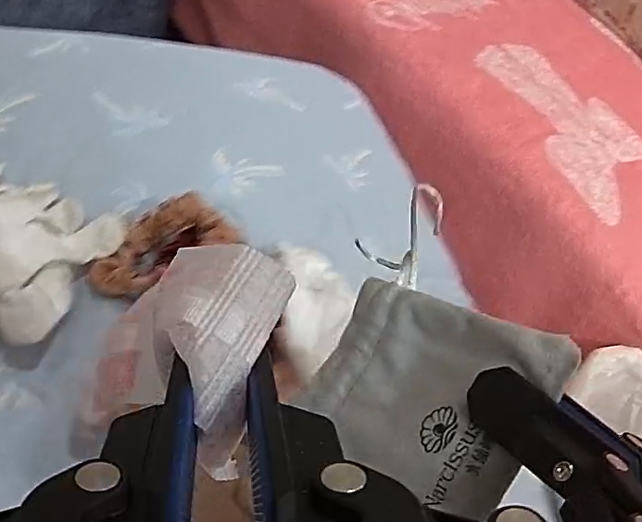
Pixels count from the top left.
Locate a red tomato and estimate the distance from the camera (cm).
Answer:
I can't spot any red tomato.
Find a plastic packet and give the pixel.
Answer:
(229, 326)
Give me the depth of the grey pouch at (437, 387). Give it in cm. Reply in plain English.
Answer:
That's 17.5 centimetres.
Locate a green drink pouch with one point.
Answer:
This image doesn't seem to have a green drink pouch in it.
